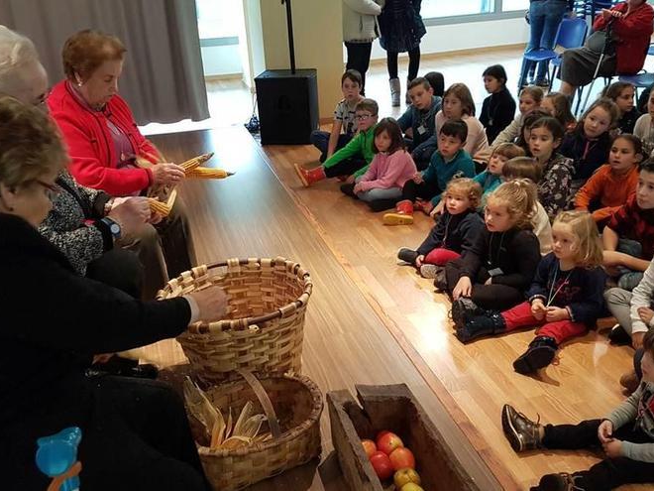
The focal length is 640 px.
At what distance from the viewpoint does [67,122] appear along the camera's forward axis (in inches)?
86.4

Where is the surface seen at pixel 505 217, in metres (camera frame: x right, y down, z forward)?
(0.73, -0.11, 2.65)

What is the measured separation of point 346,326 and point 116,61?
1256 millimetres

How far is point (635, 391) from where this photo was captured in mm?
2016

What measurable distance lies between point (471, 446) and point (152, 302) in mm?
1089

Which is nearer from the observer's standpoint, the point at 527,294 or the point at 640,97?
the point at 527,294

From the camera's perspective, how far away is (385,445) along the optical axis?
171cm

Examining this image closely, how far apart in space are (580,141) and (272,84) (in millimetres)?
2282

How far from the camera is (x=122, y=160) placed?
2476 millimetres

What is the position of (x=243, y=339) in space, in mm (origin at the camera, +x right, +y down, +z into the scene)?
(-226, 254, 1734)

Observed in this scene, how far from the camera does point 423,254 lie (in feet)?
10.1

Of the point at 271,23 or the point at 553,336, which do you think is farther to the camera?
the point at 271,23

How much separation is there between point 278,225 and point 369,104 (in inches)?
46.7

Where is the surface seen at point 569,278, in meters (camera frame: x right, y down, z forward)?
(0.93, 0.13, 2.48)

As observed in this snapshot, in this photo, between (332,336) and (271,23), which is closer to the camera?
(332,336)

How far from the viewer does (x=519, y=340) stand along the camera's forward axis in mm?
2483

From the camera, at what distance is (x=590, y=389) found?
7.21ft

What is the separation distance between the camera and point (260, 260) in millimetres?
2130

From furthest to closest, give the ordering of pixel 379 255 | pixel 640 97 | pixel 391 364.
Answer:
pixel 640 97 → pixel 379 255 → pixel 391 364

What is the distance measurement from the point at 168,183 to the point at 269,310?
674 mm

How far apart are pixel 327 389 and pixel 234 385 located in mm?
426

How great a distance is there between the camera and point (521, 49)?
885cm

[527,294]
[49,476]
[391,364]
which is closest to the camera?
[49,476]
